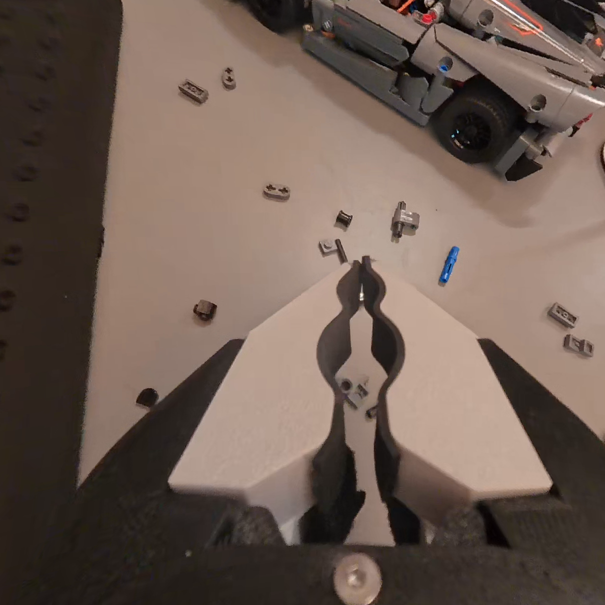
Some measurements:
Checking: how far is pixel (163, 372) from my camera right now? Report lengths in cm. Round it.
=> approximately 20 centimetres
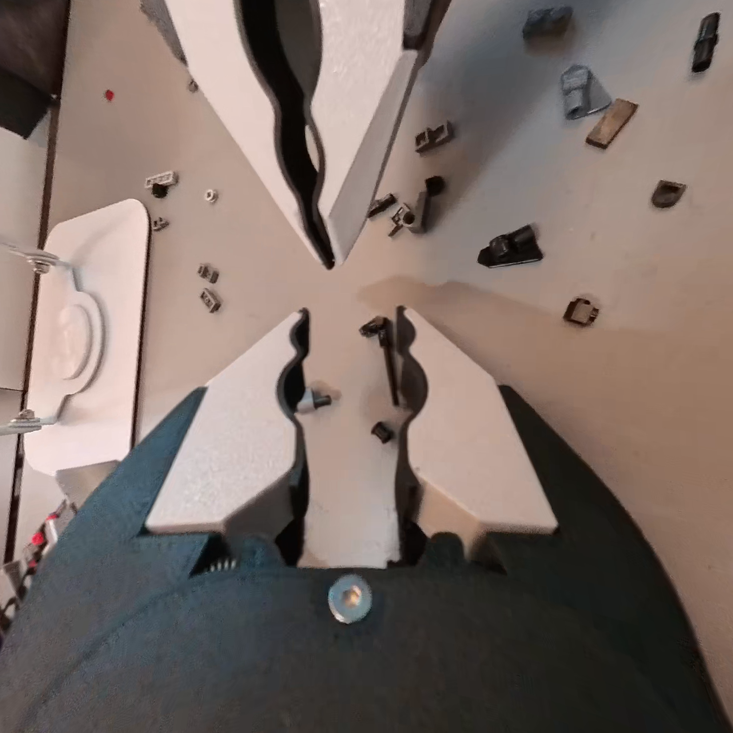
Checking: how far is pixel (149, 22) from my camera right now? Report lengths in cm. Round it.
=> approximately 27 centimetres
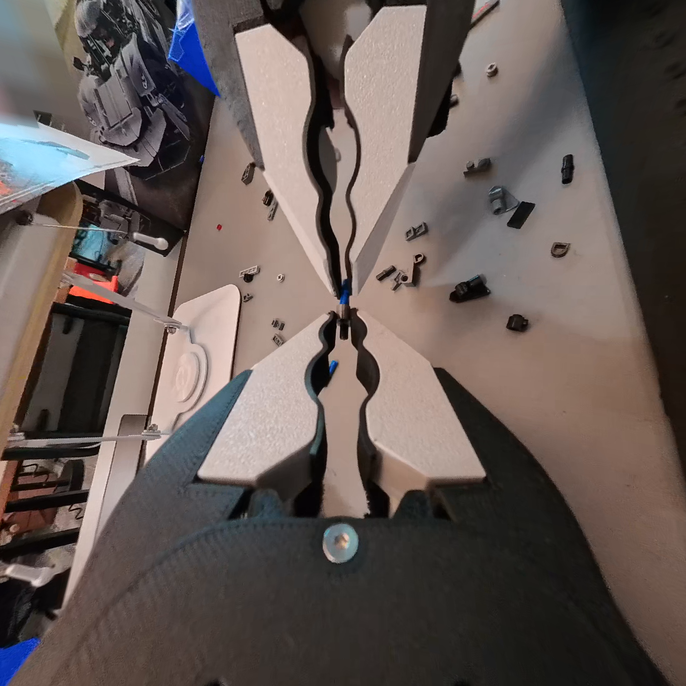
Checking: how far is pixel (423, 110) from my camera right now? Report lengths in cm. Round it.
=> approximately 10 centimetres
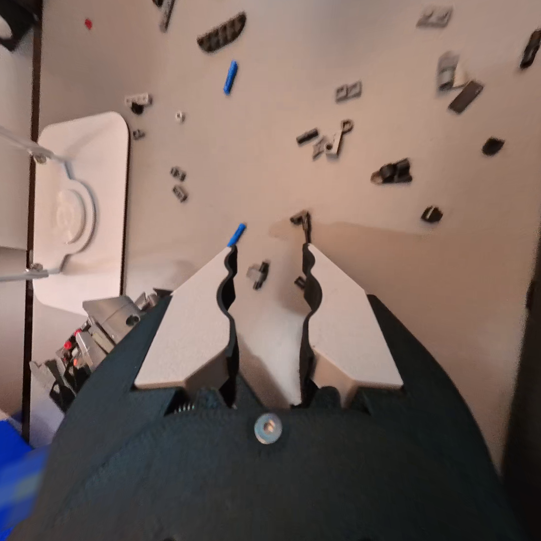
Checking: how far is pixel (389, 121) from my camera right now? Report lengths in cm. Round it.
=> approximately 15 centimetres
